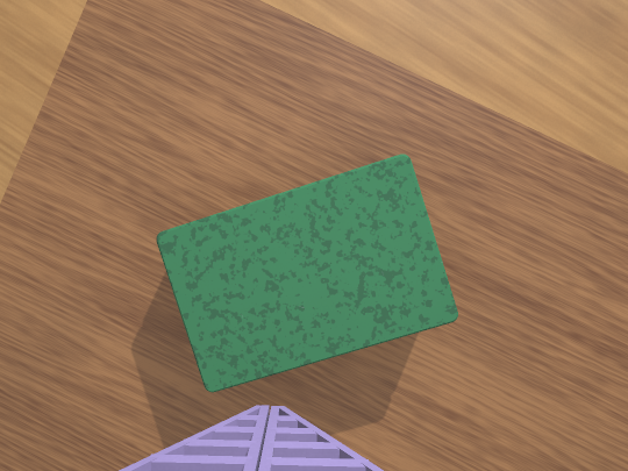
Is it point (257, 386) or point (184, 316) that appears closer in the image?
point (184, 316)

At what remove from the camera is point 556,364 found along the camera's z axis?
19.6 centimetres

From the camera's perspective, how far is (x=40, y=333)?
0.196m

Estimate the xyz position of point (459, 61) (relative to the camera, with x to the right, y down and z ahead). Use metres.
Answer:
(0.073, -0.088, 0.185)

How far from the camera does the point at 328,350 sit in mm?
160

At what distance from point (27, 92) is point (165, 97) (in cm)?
7.6

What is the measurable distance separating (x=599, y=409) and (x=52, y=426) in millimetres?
290

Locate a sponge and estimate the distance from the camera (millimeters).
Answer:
[308,275], 158 millimeters

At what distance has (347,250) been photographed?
6.18 inches

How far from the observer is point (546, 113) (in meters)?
0.187

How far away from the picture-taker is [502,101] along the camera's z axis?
18.6cm

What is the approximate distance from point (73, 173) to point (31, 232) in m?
0.039

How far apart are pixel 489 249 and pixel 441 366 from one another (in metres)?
0.065

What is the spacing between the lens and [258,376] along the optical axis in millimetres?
162

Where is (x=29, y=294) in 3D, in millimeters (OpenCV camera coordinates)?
(-155, 32, 195)

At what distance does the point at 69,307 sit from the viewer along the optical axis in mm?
195

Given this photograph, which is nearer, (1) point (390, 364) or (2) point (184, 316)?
(2) point (184, 316)
